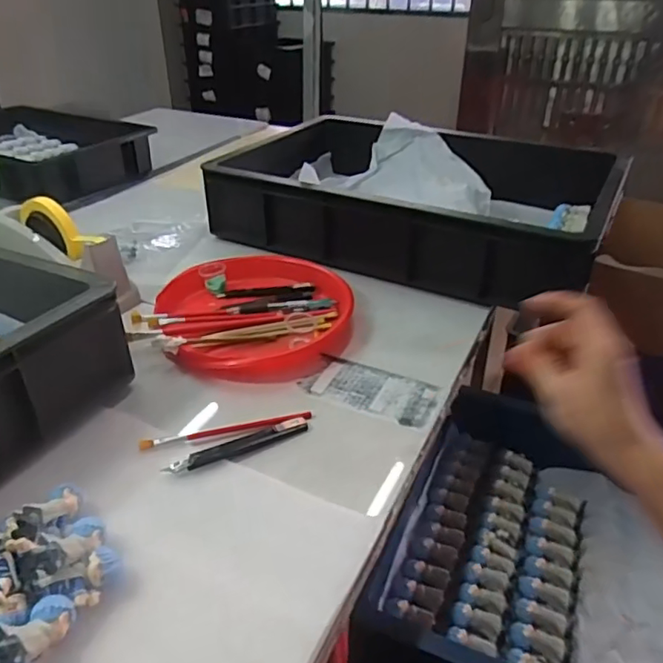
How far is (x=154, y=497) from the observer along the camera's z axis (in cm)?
48.1

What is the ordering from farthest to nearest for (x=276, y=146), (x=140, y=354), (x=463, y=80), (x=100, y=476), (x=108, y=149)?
(x=463, y=80), (x=108, y=149), (x=276, y=146), (x=140, y=354), (x=100, y=476)

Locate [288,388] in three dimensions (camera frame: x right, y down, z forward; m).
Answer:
(-0.047, 0.063, 0.622)

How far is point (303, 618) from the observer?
39.1 cm

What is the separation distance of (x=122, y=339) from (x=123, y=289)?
0.535 feet

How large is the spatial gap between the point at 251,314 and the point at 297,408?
180 mm

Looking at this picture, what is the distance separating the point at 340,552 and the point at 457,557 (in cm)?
31.5

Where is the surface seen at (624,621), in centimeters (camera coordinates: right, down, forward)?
(32.5, 32.3, 63.3)

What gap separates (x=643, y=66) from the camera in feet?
7.636

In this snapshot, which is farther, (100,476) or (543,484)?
(543,484)

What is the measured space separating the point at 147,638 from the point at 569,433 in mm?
325

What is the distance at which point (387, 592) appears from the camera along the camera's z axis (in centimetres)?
65.3

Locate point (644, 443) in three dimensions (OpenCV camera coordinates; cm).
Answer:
(20.3, 7.3, 36.9)

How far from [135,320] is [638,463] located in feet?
1.850

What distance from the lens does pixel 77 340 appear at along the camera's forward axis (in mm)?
545

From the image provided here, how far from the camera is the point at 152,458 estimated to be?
20.44 inches

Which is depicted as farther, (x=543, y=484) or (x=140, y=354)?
(x=543, y=484)

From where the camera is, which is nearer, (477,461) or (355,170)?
(477,461)

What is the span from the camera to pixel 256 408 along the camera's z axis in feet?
1.922

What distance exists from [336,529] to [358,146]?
2.996 feet

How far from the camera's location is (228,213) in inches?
36.33

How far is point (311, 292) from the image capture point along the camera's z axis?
78.5 cm

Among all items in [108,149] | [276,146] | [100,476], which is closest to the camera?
[100,476]
